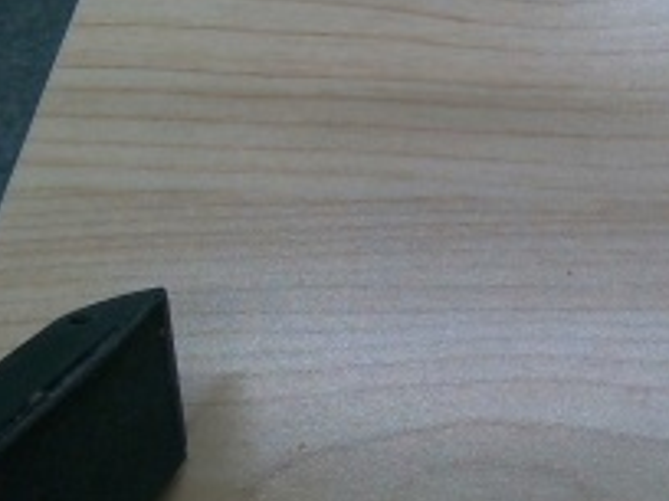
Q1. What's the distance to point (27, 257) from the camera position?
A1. 4.8 in

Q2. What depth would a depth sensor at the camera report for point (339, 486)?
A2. 3.8 in

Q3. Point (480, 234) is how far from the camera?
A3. 4.4 in

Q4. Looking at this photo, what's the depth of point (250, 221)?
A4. 4.7 in

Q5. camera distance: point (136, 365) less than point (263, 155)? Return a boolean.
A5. True

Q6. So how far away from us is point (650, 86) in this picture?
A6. 4.7 in

